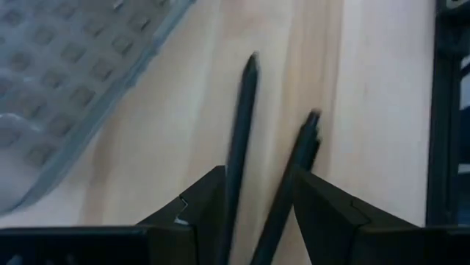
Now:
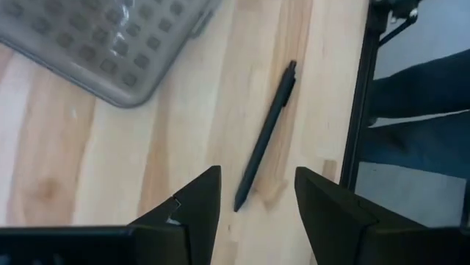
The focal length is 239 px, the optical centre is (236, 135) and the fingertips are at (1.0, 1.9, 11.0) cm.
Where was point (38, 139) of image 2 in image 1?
out of view
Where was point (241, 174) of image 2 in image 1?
out of view
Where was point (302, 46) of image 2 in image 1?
[328, 86]
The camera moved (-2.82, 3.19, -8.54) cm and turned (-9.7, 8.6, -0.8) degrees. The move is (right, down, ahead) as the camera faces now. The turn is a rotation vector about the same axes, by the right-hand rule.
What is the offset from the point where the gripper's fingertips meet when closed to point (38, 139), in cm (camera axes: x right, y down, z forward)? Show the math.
Same point in image 1: out of view, so can't triangulate
Depth by eye ≈ 17.2 cm
Right of the camera ≈ -14.5 cm
Down from the camera ≈ 0.3 cm
From the fingertips = (right, down, depth) - fingertips = (-14.5, 0.3, 17.2) - (1.0, 1.9, 11.0) = (-15.5, -1.6, 6.2) cm
Between the fingers? no
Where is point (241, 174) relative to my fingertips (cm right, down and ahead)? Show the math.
Same point in image 1: out of view, so can't triangulate
Depth by eye ≈ 21.6 cm
Right of the camera = (x - centre x) × depth / focal length = (241 - 236) × 21.6 / 239 = 0.5 cm
Down from the camera = (y - centre y) × depth / focal length = (174 - 135) × 21.6 / 239 = 3.5 cm
From the fingertips = (right, down, depth) - fingertips = (0.5, 3.5, 21.6) - (1.0, 1.9, 11.0) = (-0.5, 1.6, 10.6) cm
Between the fingers? no
